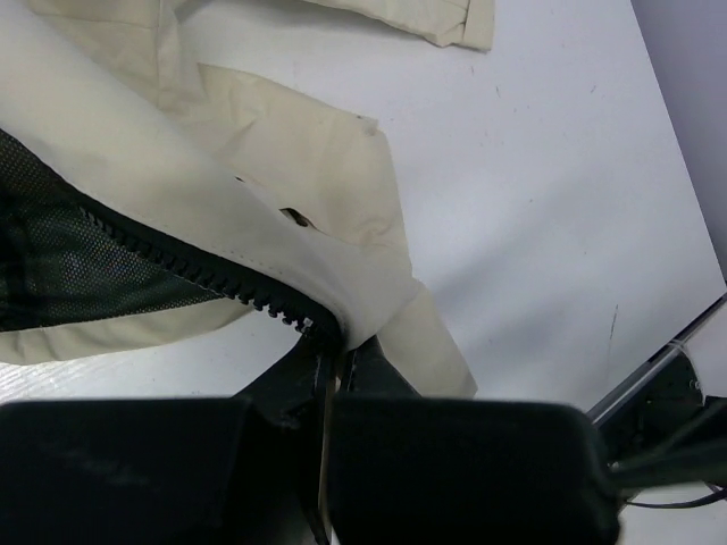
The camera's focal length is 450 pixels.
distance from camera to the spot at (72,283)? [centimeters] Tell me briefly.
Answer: The spot at (72,283) sits about 30.5 cm away.
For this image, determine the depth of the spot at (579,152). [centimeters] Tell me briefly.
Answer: The camera is 51.7 cm from the spot at (579,152).
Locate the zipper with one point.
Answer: (193,270)
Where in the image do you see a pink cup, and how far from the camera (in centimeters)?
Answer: I'd need a view that shows the pink cup, and this one doesn't.
